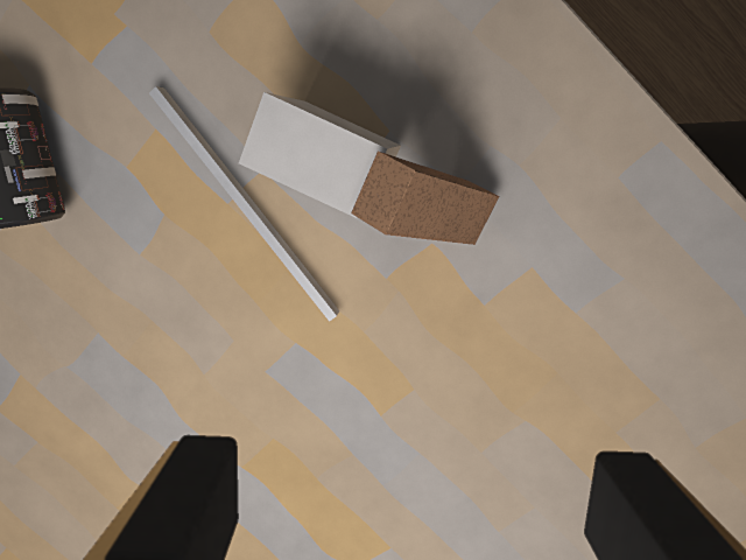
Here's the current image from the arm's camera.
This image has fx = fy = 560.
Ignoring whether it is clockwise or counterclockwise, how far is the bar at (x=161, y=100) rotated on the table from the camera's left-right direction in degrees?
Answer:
52 degrees
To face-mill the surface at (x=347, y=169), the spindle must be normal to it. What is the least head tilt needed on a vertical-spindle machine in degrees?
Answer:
0 degrees
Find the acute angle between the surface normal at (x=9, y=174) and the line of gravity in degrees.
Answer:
44 degrees
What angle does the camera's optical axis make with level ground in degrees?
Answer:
73 degrees
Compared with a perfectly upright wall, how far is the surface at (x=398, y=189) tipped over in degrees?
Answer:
61 degrees
